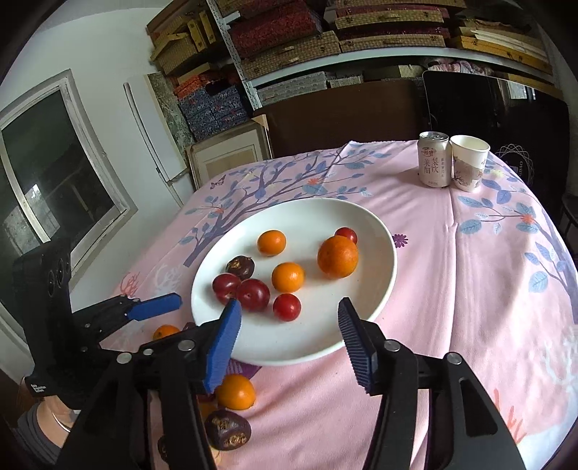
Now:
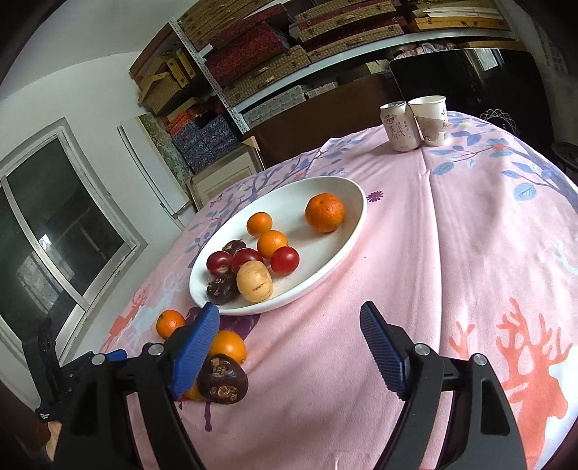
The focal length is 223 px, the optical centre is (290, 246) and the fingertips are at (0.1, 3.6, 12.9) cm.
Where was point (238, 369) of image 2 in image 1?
[240, 420]
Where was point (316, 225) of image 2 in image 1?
[328, 267]
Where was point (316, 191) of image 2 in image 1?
[337, 220]
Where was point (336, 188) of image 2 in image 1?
[361, 223]
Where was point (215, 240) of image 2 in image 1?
[220, 249]
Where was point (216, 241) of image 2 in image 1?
[220, 249]
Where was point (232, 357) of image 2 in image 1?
[233, 410]
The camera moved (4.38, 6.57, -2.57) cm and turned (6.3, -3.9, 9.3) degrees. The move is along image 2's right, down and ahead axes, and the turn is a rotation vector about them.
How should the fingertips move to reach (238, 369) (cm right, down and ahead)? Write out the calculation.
Match in image 1: (240, 420)
Lens distortion: too large to triangulate
Depth by eye ≈ 15.5 cm
Right of the camera ≈ -4.2 cm
Down from the camera ≈ 9.8 cm
Offset = (right, down, depth) - fingertips = (-4.2, 9.8, 15.5) - (0.1, 3.6, 12.9) = (-4.3, 6.2, 2.6) cm
Between the fingers? no
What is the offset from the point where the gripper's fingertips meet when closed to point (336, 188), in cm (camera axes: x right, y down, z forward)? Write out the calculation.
Match in image 1: (361, 223)
Lens distortion: small
With the camera's turn undone = (361, 223) rotated by (-6.3, 3.9, -9.3) degrees = (375, 235)
Shift in y = 235 - 188 = 47 px
Pixels from centre = 235 - 246 = -11 px
Depth = (focal length * move down - pixels from centre * move ahead) / shift = (223 * 6.57 - (-11) * (-2.57)) / 47 = (1465.11 - 28.27) / 47 = 1436.84 / 47 = 30.6 cm
Right of the camera ≈ 6.5 cm
Down from the camera ≈ -8.2 cm
Offset = (right, down, depth) - fingertips = (6.5, -8.2, 30.6) - (0.1, 3.6, 12.9) = (6.4, -11.8, 17.7) cm
Between the fingers? no
